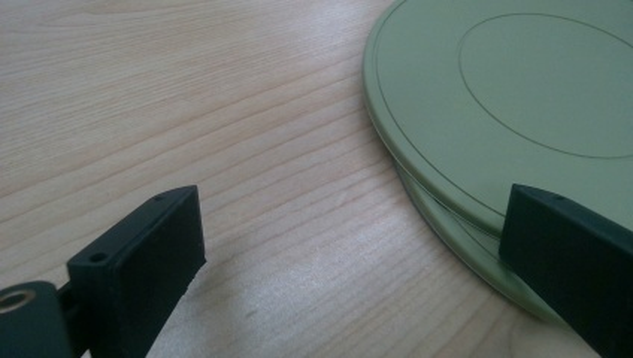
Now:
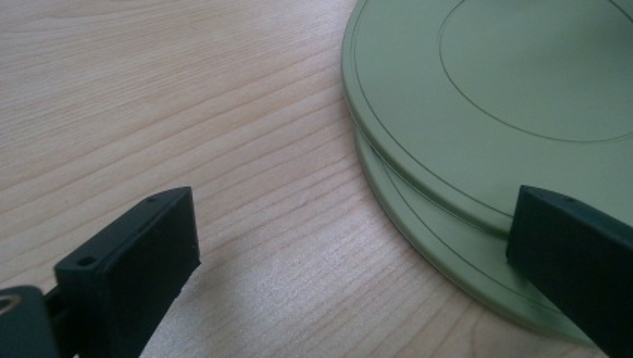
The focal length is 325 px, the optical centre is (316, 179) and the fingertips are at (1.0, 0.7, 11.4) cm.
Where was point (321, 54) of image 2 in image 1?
[341, 63]
